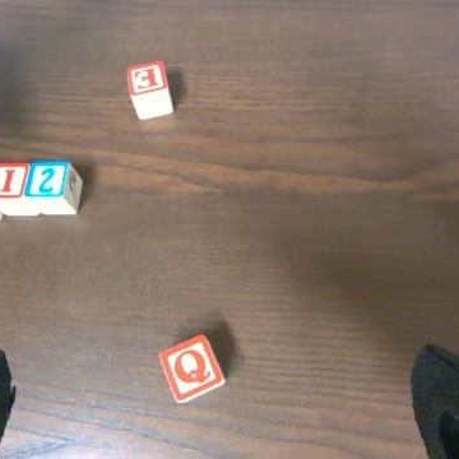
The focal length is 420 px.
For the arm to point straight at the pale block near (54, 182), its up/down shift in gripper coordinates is 0.9 inches down.
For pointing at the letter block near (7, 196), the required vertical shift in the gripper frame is down.
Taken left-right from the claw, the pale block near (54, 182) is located 4.3 inches left.
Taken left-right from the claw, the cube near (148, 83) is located 1.8 inches left.
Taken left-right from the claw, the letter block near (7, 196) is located 5.7 inches left.
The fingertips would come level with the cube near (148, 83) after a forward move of 10.6 inches.
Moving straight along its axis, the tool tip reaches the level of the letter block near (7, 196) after 8.1 inches.
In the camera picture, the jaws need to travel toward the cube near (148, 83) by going up.
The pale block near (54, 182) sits 11.7 inches from the camera.
